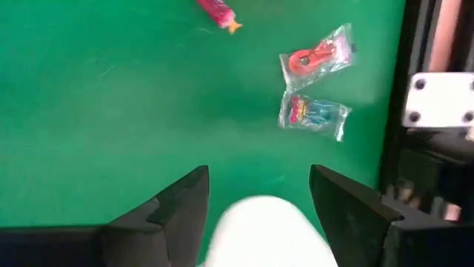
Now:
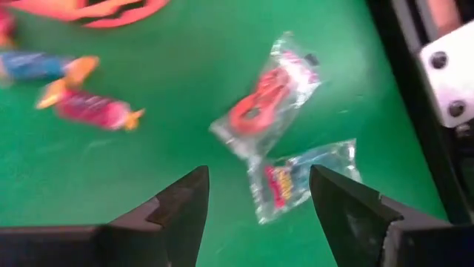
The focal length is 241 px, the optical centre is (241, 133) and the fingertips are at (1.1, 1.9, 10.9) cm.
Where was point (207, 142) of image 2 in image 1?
[270, 63]
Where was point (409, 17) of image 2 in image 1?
[418, 47]
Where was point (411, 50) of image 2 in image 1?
[409, 72]
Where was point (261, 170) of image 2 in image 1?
[290, 97]
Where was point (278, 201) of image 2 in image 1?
[292, 119]
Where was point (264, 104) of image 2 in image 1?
[313, 59]
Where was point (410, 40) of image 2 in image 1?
[411, 66]
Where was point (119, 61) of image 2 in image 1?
out of view
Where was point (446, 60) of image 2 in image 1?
[423, 86]
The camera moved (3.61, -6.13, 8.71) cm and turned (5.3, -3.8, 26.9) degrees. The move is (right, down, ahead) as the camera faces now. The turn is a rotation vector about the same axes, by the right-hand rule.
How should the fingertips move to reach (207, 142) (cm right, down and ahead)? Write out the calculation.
Match in image 1: (270, 63)
Lens distortion: small
Corrected for the turn = (270, 63) rotated by (-5.3, 3.8, -26.9) degrees = (256, 76)
Shift in y = 76 − 142 = -66 px
Pixels from centre = 76 − 133 = -57 px
Depth = (focal length × move down − pixels from centre × move ahead) / shift = (241 × (-6.13) − (-57) × 8.71) / (-66) = (-1477.33 − (-496.47)) / (-66) = -980.86 / (-66) = 14.9 cm
Right of the camera = (x − centre x) × depth / focal length = (207 − 241) × 14.9 / 241 = -2.1 cm
Down from the camera = (y − centre y) × depth / focal length = (142 − 133) × 14.9 / 241 = 0.6 cm
From the fingertips = (right, down, depth) − fingertips = (-2.1, 0.6, 14.9) − (1.1, 1.9, 10.9) = (-3.2, -1.3, 4.0) cm
Is that point where the fingertips would close? no
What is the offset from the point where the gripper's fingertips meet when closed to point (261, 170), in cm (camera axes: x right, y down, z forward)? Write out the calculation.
Match in image 1: (290, 97)
Lens distortion: small
Corrected for the turn = (290, 97) rotated by (-5.3, 3.8, -26.9) degrees = (289, 97)
Shift in y = 97 − 170 = -73 px
Pixels from centre = 97 − 133 = -36 px
Depth = (focal length × move down − pixels from centre × move ahead) / shift = (241 × (-6.13) − (-36) × 8.71) / (-73) = (-1477.33 − (-313.56)) / (-73) = -1163.77 / (-73) = 15.9 cm
Right of the camera = (x − centre x) × depth / focal length = (261 − 241) × 15.9 / 241 = 1.3 cm
Down from the camera = (y − centre y) × depth / focal length = (170 − 133) × 15.9 / 241 = 2.4 cm
From the fingertips = (right, down, depth) − fingertips = (1.3, 2.4, 15.9) − (1.1, 1.9, 10.9) = (0.2, 0.5, 5.0) cm
Is that point where the fingertips would close? no
